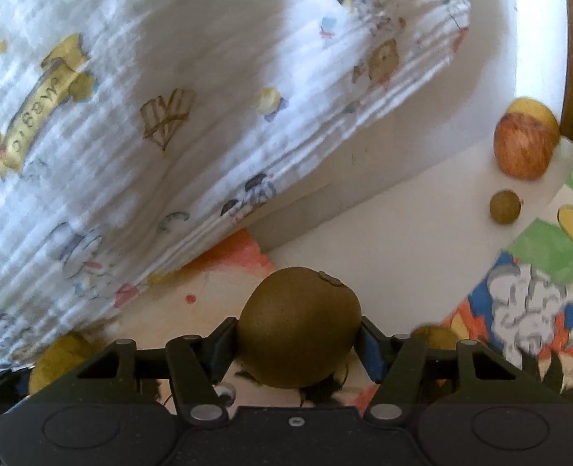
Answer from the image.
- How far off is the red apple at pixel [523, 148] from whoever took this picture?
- 19.9 cm
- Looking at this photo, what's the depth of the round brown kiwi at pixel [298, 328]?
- 11.2 cm
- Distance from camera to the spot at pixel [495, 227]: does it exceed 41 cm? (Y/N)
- N
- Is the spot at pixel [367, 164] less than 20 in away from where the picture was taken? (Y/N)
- Y
